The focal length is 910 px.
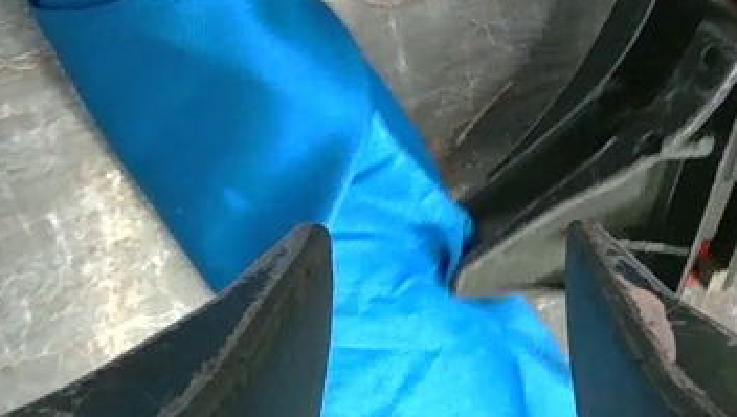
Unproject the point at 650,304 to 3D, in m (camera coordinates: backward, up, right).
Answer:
(-0.102, -0.011, 0.032)

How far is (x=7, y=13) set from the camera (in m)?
0.25

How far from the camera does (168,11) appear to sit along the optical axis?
0.21 meters

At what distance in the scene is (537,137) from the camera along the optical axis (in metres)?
0.31

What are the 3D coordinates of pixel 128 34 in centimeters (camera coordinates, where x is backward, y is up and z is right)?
(-21.5, 4.1, -5.6)

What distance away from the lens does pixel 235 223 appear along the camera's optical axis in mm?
238

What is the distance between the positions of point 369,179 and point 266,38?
51mm

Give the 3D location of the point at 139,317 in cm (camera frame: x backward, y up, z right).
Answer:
(-30.0, -3.4, -7.2)

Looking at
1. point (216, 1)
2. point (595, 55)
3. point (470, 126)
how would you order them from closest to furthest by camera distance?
point (216, 1)
point (595, 55)
point (470, 126)

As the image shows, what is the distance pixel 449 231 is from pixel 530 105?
101mm

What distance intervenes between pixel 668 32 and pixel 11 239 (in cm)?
21.7

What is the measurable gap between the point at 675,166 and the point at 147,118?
166 mm

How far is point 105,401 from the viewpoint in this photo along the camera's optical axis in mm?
82

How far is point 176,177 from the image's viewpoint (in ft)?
0.77

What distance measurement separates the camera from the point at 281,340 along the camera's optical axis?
0.11 meters

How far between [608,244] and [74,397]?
0.07 metres

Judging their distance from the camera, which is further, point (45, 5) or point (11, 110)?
point (11, 110)

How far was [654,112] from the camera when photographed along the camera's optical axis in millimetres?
280

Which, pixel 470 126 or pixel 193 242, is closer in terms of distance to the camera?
pixel 193 242

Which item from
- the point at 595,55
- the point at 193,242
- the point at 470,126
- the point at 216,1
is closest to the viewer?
the point at 216,1

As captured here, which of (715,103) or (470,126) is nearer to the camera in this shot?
(715,103)

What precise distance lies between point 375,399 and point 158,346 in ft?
0.63

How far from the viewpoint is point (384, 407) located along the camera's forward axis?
0.929 feet
